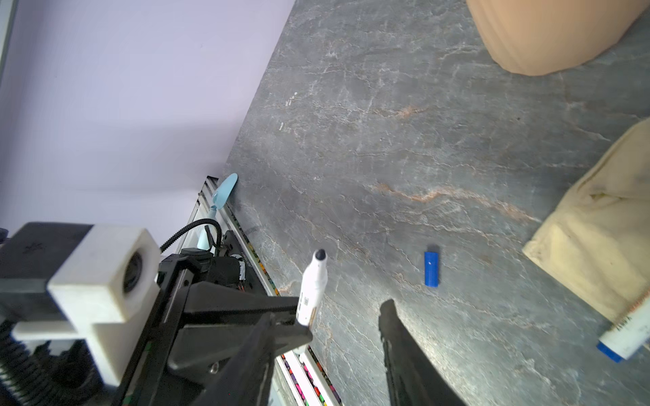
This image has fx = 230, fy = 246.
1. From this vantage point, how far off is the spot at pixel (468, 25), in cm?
around 27.4 cm
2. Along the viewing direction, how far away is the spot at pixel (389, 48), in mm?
around 340 mm
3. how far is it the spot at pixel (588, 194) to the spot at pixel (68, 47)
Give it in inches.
around 29.3 in
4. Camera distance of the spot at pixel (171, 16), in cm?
around 45.0 cm
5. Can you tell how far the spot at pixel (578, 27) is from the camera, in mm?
around 155 mm
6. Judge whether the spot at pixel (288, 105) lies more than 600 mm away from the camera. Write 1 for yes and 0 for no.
0
